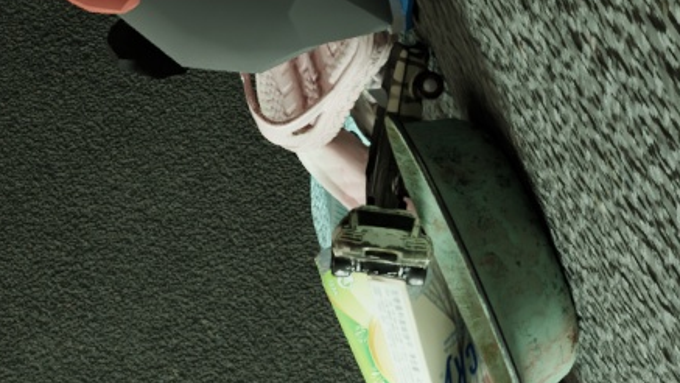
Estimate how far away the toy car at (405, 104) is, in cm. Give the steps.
Edge pixels: (424, 41), (372, 206)
Physical size ≈ 8.9 cm
Size in the image = √((424 − 372)² + (206 − 41)²) = 173 px
Focal length ≈ 1430 px
Distance from the camera = focal length × physical size ÷ size in the image = 1430 × 8.9 ÷ 173 = 73.6 cm
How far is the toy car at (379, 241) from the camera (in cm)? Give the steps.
Edge pixels: (327, 251), (431, 251)
Physical size ≈ 5.1 cm
Size in the image = 431 − 327 = 104 px
Distance from the camera = focal length × physical size ÷ size in the image = 1430 × 5.1 ÷ 104 = 70.1 cm
